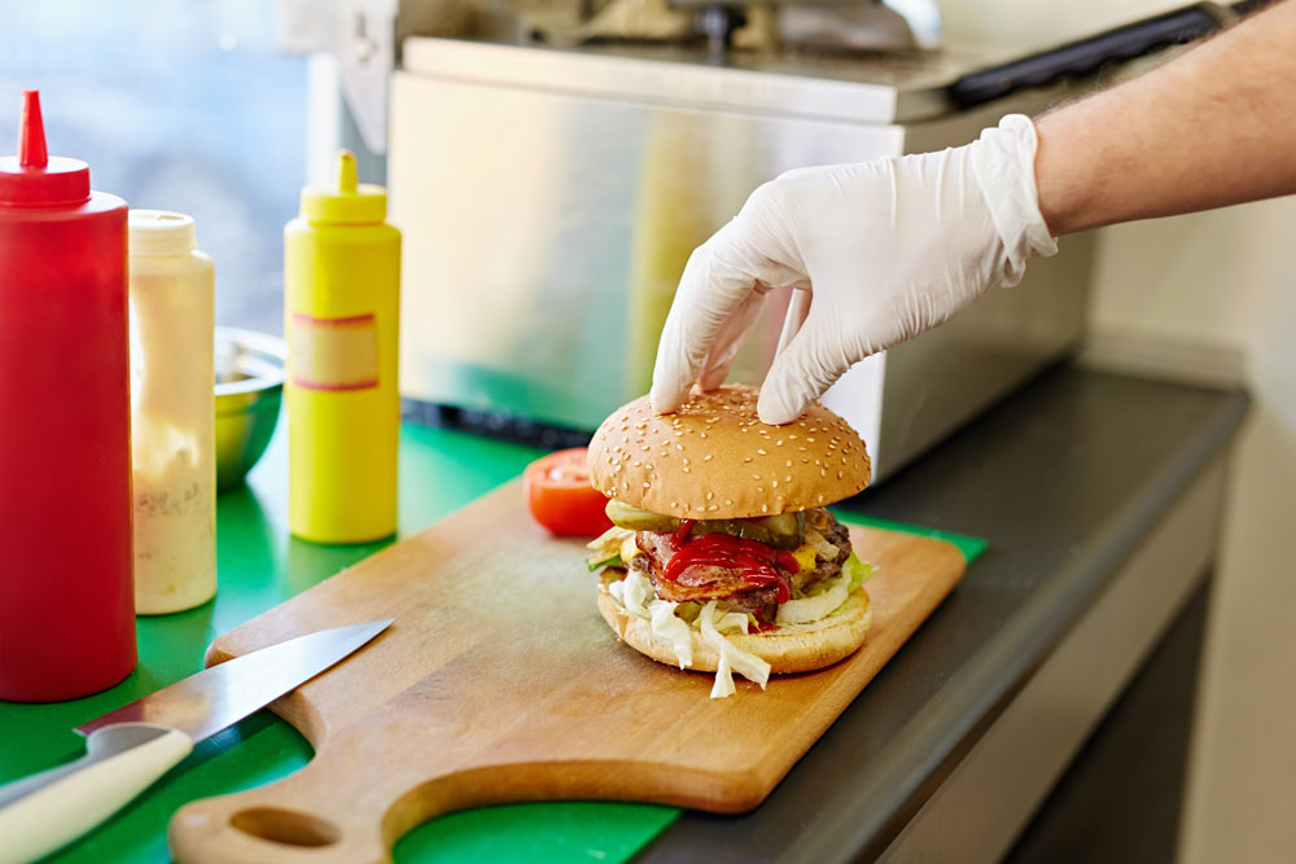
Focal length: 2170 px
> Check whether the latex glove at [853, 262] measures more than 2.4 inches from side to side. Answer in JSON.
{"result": true}
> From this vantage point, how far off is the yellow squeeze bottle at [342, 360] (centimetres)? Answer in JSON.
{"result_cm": 102.3}
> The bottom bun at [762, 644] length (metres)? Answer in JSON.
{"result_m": 0.107}
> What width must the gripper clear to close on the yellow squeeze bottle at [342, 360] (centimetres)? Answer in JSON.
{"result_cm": 5.0}
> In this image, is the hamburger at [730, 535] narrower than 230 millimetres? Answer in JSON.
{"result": true}
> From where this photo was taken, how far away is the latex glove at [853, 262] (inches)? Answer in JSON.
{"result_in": 36.0}
